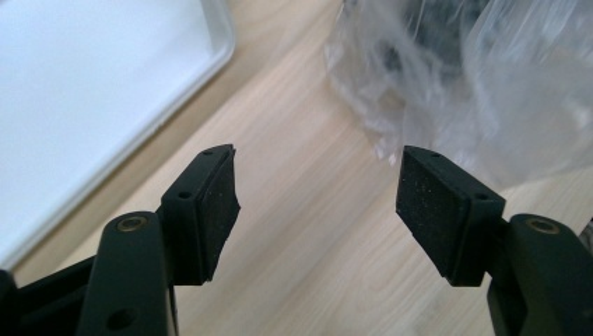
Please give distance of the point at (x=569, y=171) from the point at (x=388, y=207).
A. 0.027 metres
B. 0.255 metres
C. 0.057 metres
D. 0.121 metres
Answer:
D
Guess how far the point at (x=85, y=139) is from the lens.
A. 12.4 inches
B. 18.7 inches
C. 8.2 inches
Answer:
C
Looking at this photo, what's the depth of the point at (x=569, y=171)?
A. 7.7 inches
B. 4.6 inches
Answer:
A
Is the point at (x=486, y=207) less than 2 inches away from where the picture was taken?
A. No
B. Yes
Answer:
A
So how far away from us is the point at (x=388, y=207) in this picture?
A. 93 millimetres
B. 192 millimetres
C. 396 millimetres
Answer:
B
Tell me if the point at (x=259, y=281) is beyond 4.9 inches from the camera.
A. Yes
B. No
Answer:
A
